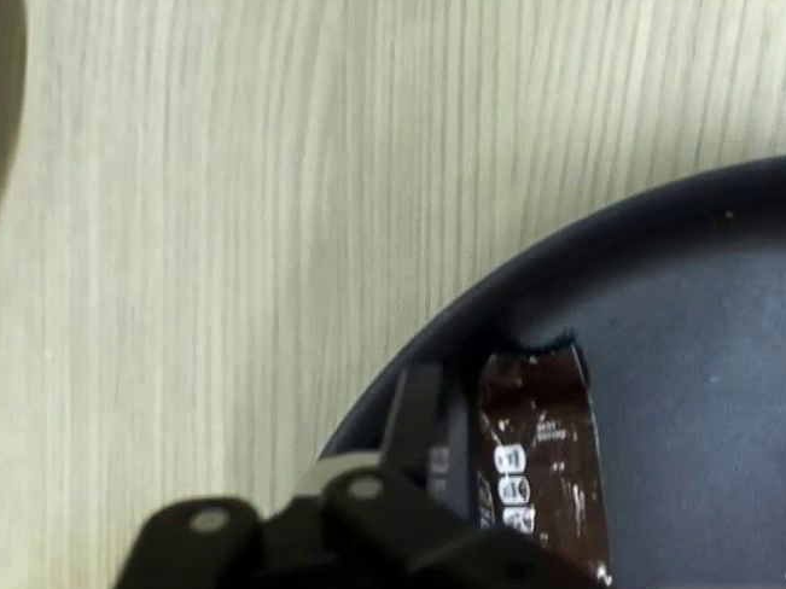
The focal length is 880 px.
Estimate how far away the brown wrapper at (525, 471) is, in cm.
22.9
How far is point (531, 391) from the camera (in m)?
0.235
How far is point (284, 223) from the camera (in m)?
0.243
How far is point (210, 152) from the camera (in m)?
0.239
